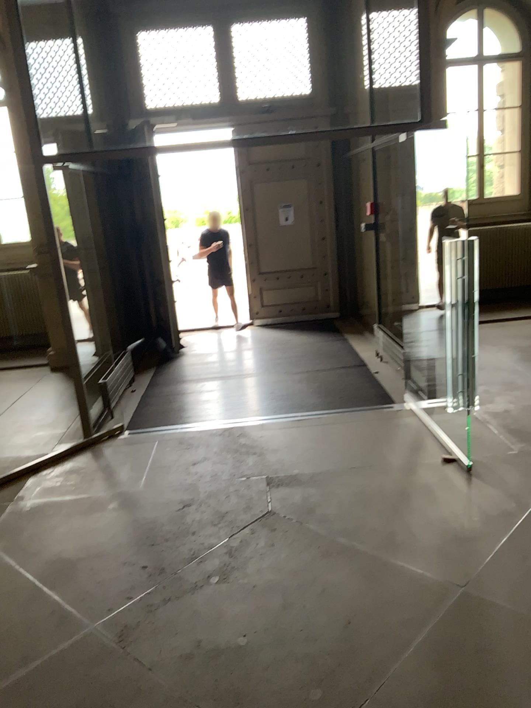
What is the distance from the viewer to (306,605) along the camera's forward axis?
2801 mm

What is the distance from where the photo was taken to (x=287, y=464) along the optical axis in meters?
4.29

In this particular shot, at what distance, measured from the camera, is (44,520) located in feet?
12.5

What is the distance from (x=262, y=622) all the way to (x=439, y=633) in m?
0.78

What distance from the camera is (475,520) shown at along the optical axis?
3383 mm

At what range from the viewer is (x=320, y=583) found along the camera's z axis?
116 inches

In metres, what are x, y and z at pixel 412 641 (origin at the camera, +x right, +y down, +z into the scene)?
(0.62, 1.24, 2.52)

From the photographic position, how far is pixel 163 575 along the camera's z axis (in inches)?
123

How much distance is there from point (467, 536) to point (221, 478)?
1.70m

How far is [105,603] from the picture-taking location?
116 inches

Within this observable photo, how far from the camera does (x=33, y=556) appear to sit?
3.43 m

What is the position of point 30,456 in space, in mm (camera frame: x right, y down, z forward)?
(-1883, 833, 4703)

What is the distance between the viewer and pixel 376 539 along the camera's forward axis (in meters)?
3.28

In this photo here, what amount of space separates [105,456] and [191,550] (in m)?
1.65

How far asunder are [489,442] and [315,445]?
4.25 ft

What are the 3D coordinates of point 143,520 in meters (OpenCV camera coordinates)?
(-0.77, 1.05, 3.70)

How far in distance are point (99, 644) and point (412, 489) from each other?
2.08 meters
